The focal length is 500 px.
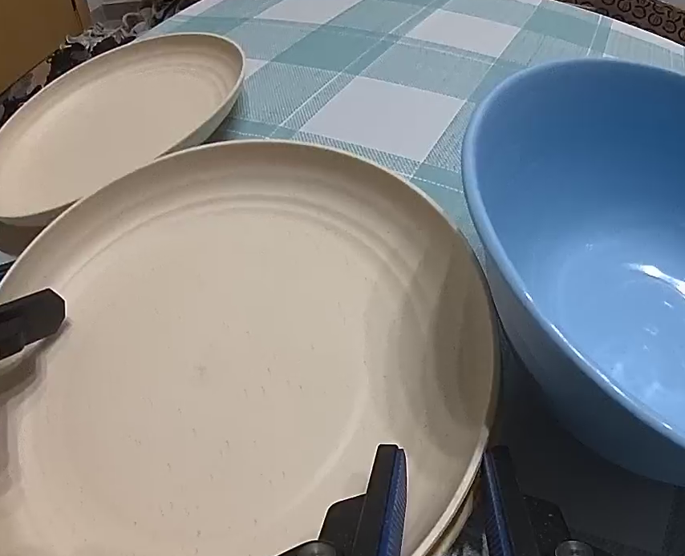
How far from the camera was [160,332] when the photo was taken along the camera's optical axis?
18.9 cm

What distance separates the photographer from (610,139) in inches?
6.58

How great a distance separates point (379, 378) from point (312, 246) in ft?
0.212

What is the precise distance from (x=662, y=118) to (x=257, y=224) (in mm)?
173

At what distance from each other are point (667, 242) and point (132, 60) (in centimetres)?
38.1

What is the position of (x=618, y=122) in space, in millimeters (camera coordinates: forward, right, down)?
(163, 103, -64)

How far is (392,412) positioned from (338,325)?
40 mm

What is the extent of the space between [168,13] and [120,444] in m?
1.517

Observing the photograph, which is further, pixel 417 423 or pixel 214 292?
pixel 214 292

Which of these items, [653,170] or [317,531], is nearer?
[317,531]

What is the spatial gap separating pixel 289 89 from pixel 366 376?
22.1 centimetres

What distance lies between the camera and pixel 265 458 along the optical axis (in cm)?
15.3

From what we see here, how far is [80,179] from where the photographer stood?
0.265 meters

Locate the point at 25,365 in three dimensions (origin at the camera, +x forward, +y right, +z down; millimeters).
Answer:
(175, -137, 31)

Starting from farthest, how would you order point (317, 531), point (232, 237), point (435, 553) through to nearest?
point (232, 237), point (317, 531), point (435, 553)

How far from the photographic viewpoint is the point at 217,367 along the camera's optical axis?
17.8 cm

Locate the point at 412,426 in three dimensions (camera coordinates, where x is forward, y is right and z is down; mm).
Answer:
(144, 21, 45)

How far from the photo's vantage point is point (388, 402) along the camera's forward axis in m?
0.153

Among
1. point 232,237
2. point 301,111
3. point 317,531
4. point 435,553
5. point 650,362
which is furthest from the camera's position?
point 301,111

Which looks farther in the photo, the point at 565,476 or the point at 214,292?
the point at 214,292

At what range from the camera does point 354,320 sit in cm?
17.6

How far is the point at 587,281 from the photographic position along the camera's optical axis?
0.590 ft

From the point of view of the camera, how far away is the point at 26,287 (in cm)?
18.2
